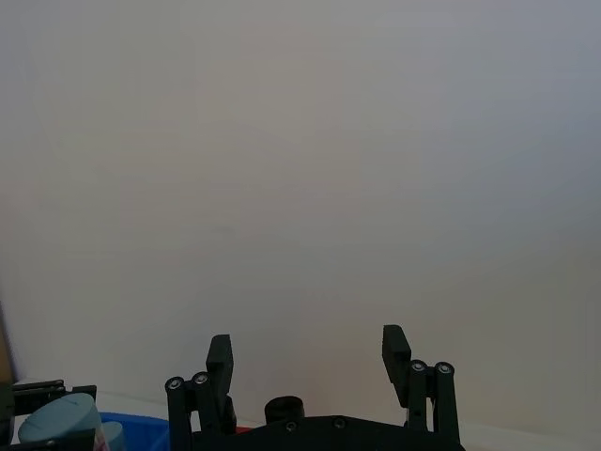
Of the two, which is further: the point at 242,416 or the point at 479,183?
the point at 242,416

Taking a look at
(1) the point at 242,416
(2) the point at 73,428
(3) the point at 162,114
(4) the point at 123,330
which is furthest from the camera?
(4) the point at 123,330

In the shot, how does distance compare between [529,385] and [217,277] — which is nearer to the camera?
[529,385]

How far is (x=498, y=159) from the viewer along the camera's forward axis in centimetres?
44.5

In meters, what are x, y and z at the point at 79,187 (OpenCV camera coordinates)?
(-0.401, -0.071, 0.670)

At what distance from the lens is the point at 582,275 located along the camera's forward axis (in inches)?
17.09

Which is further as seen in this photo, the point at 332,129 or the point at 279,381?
the point at 279,381

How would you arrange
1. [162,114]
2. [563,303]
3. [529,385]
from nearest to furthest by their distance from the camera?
[563,303], [529,385], [162,114]

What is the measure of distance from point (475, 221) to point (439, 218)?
0.043 meters

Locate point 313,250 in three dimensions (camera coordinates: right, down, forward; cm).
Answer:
(2.1, 3.6, 54.8)

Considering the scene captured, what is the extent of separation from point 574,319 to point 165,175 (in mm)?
611

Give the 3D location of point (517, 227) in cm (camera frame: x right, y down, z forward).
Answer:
(26.8, 0.2, 44.9)

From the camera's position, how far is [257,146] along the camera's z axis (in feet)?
1.799

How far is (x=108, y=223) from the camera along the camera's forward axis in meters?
0.663

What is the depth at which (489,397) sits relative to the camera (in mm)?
498

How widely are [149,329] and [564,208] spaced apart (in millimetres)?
672

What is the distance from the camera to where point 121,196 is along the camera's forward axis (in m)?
0.644

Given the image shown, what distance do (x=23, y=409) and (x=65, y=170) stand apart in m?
0.504

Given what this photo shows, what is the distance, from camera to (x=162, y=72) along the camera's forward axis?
0.575 m

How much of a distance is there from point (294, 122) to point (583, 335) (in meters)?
0.457

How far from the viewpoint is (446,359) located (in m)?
0.509

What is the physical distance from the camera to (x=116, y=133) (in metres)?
0.623

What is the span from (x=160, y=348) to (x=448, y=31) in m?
0.679
